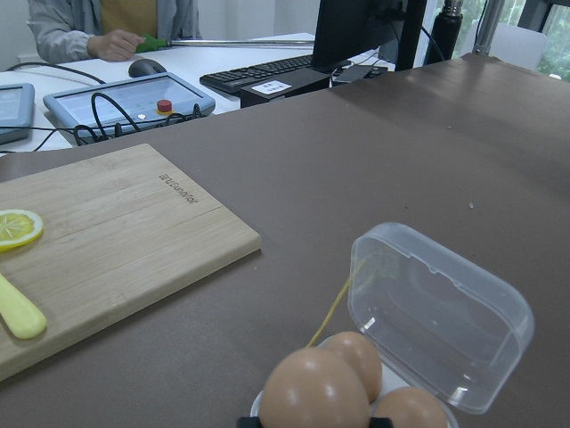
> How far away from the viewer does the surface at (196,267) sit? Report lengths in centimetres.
The surface at (196,267) sits about 36.6 centimetres away.
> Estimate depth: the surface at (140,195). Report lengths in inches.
Somewhere near 17.6 inches.
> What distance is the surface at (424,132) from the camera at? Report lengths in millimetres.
681 millimetres, roughly.
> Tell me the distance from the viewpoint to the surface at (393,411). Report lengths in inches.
Maybe 9.2 inches.
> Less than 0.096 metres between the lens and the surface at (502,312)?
No
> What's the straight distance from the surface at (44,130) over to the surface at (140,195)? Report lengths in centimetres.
About 48.5 centimetres apart.
